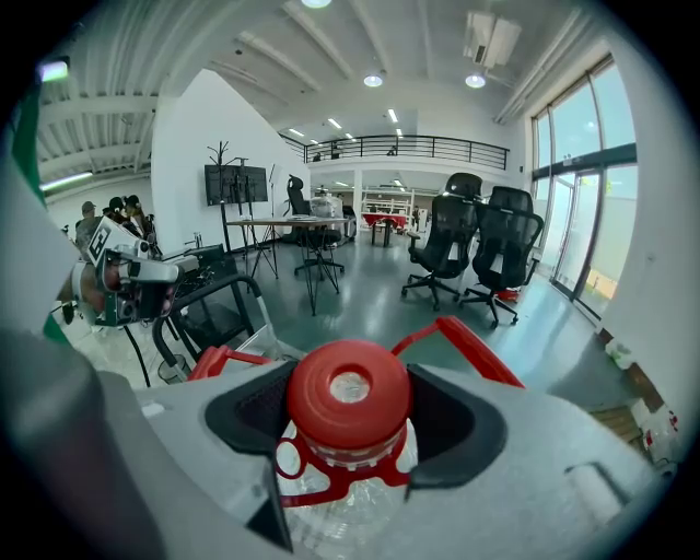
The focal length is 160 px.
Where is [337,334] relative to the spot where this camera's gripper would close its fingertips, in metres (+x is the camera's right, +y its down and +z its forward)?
(-0.101, 0.312, 1.055)

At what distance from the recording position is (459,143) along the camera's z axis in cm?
385.9

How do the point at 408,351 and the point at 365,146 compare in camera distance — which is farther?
the point at 365,146

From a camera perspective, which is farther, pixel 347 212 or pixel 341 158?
pixel 341 158

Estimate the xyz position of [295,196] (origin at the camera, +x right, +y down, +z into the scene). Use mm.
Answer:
(-669, -1033, 1766)

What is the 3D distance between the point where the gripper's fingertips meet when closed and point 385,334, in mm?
1139

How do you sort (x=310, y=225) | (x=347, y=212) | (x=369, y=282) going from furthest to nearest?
(x=347, y=212)
(x=369, y=282)
(x=310, y=225)

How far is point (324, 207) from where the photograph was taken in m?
3.045

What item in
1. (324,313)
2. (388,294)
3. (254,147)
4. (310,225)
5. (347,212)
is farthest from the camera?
(347,212)

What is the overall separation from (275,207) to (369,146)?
4242 mm

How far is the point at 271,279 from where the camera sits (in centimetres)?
194.8

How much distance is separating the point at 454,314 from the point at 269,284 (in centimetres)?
199.0

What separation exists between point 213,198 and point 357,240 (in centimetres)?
328.5

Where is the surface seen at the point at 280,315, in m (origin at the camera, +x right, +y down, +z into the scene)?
(-0.604, 0.269, 1.313)

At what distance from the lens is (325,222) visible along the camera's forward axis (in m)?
1.109

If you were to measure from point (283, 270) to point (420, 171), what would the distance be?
5.311 metres

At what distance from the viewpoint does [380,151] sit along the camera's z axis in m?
4.896

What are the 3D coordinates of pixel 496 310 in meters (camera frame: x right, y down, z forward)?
(1.347, 0.248, 1.258)

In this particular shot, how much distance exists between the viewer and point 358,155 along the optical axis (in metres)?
5.125

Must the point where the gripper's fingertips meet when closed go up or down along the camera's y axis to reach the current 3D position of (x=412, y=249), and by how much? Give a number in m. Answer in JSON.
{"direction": "up", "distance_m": 0.391}

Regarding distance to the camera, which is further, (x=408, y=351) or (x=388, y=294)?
(x=388, y=294)

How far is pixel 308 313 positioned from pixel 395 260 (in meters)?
1.930

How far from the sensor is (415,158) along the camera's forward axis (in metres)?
4.455

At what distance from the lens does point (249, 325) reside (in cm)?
112.6

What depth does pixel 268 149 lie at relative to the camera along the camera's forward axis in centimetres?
278.9

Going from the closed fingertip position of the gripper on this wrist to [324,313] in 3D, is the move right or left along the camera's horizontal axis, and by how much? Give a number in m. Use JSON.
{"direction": "left", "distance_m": 0.231}

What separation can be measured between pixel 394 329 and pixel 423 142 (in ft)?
20.526
